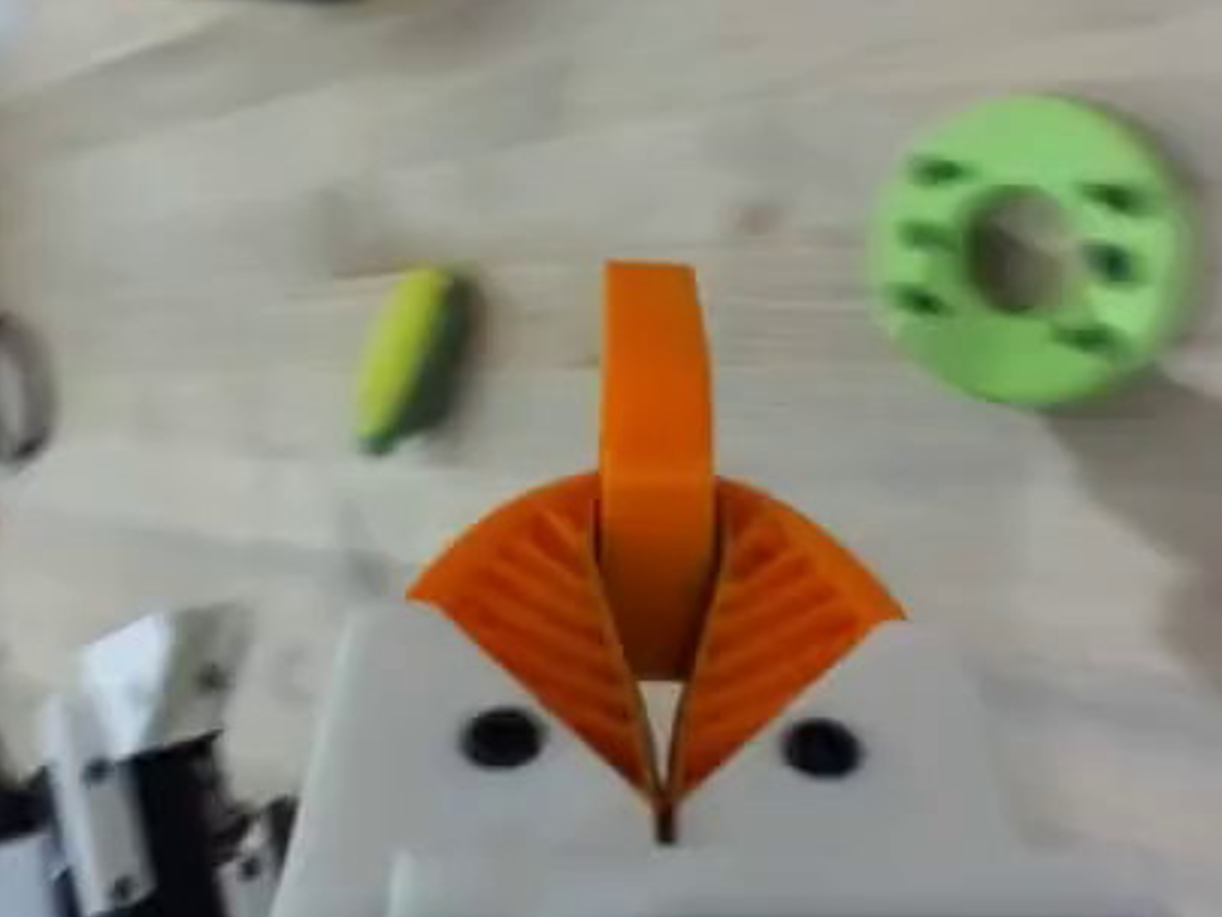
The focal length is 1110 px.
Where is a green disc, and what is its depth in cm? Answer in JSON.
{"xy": [1035, 352], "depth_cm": 32.3}
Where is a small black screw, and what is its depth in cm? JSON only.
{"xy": [821, 746], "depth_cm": 11.8}
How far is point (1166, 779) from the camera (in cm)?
33.2
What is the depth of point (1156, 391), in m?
0.32
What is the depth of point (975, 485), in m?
0.36
